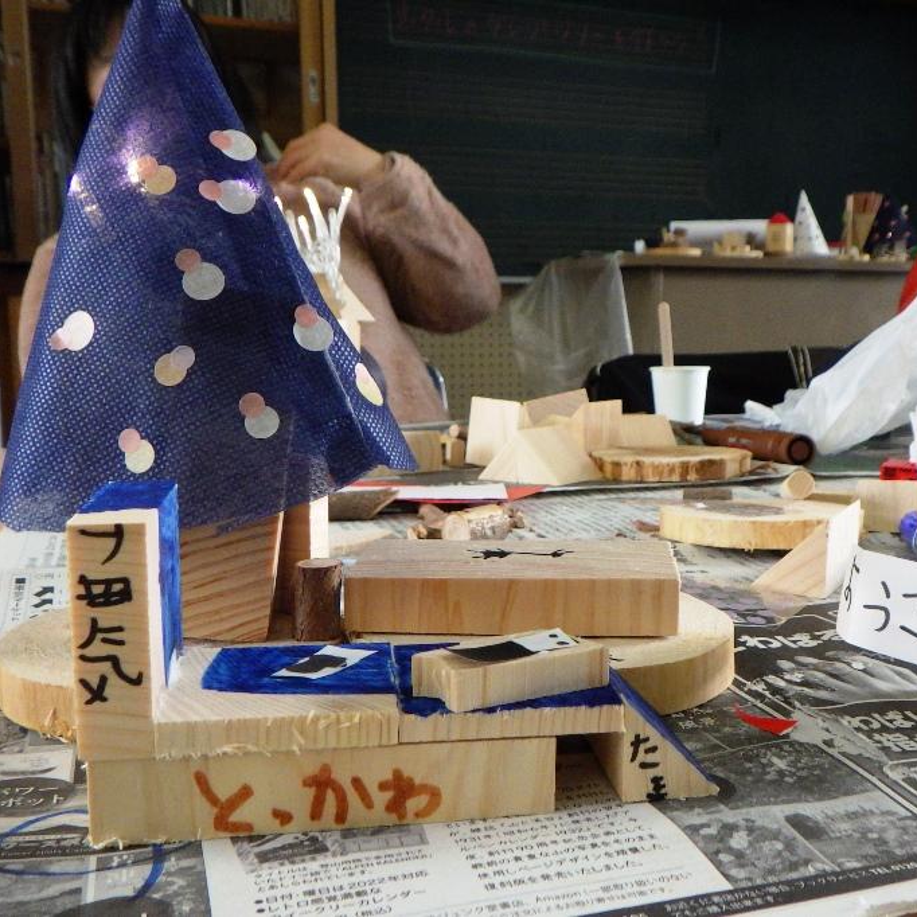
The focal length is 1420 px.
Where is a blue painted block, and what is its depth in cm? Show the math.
Pixel: (166, 546)
Edges: (133, 482), (171, 676)
Span in pixels = √((171 − 133)² + (676 − 482)²) = 198 px
Actual span ≈ 5.8 cm
Distance = focal length × actual span ÷ span in pixels = 1420 × 5.8 ÷ 198 = 41.6 cm
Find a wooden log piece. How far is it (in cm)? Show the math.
Pixel: (744, 523)
Edges: (659, 526), (841, 508)
Span in pixels = √((841 − 659)² + (526 − 508)²) = 183 px
Actual span ≈ 8.6 cm
Distance = focal length × actual span ÷ span in pixels = 1420 × 8.6 ÷ 183 = 66.7 cm
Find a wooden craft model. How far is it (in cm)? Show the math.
Pixel: (299, 740)
Edges: (73, 663), (711, 789)
Span in pixels = √((711 − 73)² + (789 − 663)²) = 650 px
Actual span ≈ 18.1 cm
Distance = focal length × actual span ÷ span in pixels = 1420 × 18.1 ÷ 650 = 39.5 cm
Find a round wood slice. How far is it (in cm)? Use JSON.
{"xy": [639, 660], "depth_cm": 45.1}
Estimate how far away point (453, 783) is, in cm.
39.8
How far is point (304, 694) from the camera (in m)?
0.404
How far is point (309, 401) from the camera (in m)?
0.472
